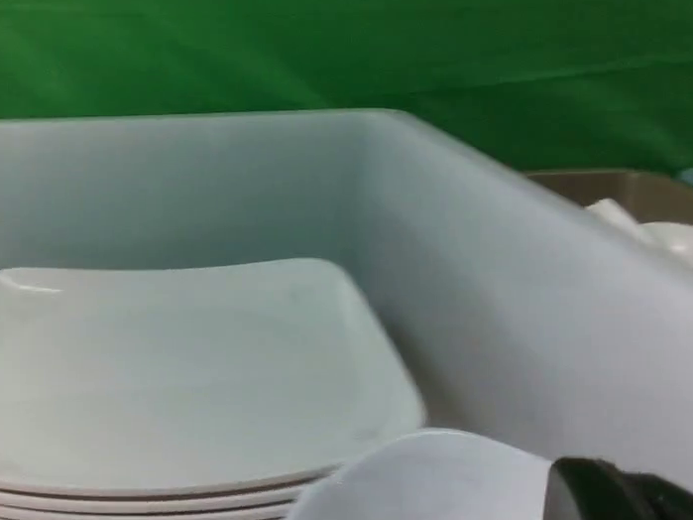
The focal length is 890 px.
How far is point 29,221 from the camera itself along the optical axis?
1.887ft

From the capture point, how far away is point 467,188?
49.2cm

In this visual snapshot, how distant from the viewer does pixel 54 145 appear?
563mm

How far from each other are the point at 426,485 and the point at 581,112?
1.464ft

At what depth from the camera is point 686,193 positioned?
67.5cm

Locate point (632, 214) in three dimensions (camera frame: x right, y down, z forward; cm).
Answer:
(21.9, -3.4, 71.4)

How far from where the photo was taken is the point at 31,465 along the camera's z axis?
395 mm

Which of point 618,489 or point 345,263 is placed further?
point 345,263

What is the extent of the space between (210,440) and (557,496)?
33.5 cm

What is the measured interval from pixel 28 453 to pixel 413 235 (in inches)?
10.59

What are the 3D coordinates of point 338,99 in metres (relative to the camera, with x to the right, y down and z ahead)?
(-0.006, -0.114, 0.642)

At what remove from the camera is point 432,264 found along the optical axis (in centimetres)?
53.5

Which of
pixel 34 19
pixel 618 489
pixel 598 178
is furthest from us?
pixel 598 178

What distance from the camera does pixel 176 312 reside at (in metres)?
0.541

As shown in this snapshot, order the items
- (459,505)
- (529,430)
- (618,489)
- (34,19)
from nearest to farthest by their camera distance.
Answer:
(618,489) < (459,505) < (529,430) < (34,19)

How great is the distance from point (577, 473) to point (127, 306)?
0.459m

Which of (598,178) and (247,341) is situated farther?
(598,178)

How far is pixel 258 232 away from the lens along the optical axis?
2.027 ft

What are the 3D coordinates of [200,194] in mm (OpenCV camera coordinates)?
(-98, -44, 598)

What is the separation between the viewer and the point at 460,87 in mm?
664

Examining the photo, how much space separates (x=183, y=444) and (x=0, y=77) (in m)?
0.295

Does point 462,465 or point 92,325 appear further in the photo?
point 92,325

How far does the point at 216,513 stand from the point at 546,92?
0.442m
